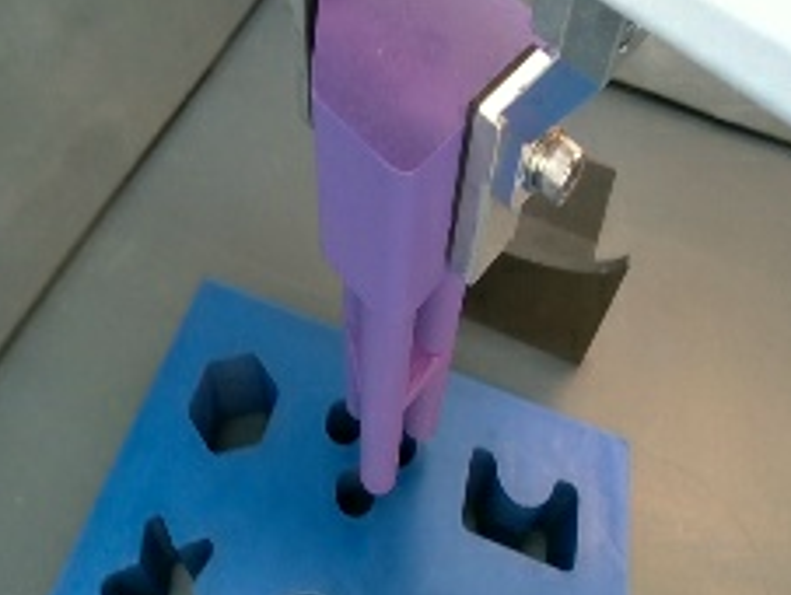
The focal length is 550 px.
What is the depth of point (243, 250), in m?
0.374
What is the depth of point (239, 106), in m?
0.443
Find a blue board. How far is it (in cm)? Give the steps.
Pixel: (491, 582)
Endpoints: (99, 502), (624, 502)
Size in pixels = 624 − 99 = 525 px
Real size ≈ 23.5 cm
Distance = focal length × real size / size in pixels = 550 × 23.5 / 525 = 24.6 cm
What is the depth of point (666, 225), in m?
0.398
